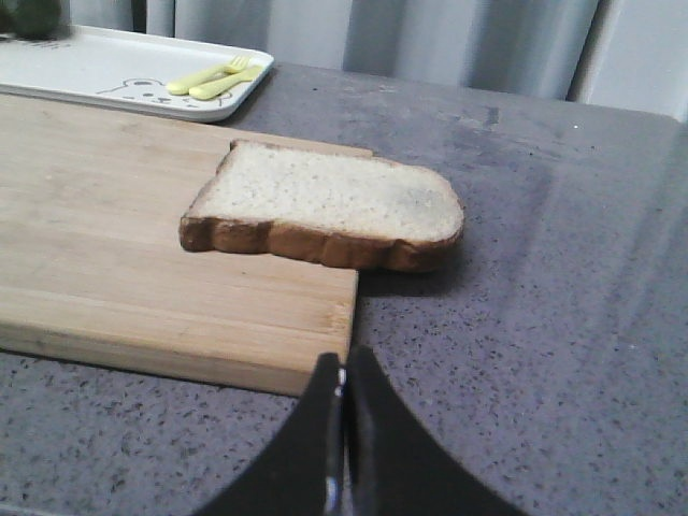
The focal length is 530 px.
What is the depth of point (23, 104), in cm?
39.0
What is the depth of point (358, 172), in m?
0.314
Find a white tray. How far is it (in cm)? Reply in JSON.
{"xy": [101, 67], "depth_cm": 55.1}
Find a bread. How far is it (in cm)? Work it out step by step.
Pixel: (333, 210)
Edge pixels: (198, 193), (462, 222)
Apparent size = √((462 - 198)² + (222 - 193)²) = 266 px
True size ≈ 13.5 cm
Depth = focal length · true size / apparent size = 530 · 13.5 / 266 = 26.9 cm
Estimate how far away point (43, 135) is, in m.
0.347
